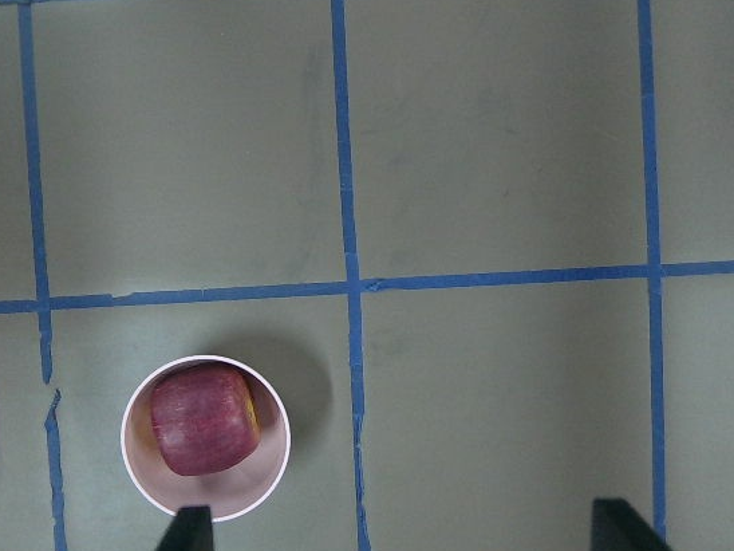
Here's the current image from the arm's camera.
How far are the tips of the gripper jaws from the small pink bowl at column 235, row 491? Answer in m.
0.336 meters
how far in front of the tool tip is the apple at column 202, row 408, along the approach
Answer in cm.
27.8 centimeters
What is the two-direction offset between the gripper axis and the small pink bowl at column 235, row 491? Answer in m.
0.103 meters to the left; 0.123 meters down
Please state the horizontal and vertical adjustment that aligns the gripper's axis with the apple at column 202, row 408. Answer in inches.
4.8 inches to the left; 2.1 inches down
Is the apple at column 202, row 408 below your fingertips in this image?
no
